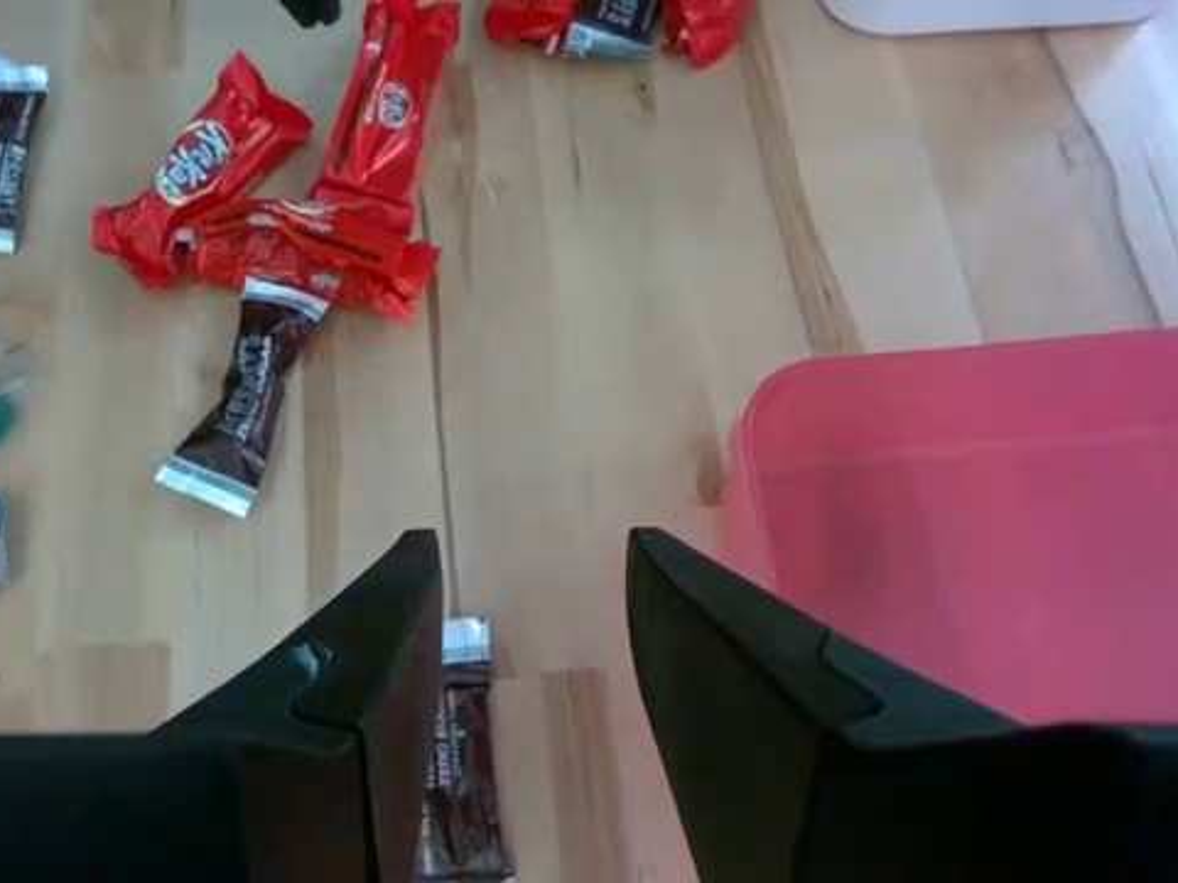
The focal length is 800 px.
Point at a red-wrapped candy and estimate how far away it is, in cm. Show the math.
Location: (244, 133)
Edges: (123, 262), (274, 94)
Apparent size = sqrt((274 - 123)^2 + (262 - 94)^2) = 226 px
Physical size: about 7.9 cm
Distance = focal length * physical size / apparent size = 800 * 7.9 / 226 = 28.0 cm
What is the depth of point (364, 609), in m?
0.08
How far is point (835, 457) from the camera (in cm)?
23.9
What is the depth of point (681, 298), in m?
0.26
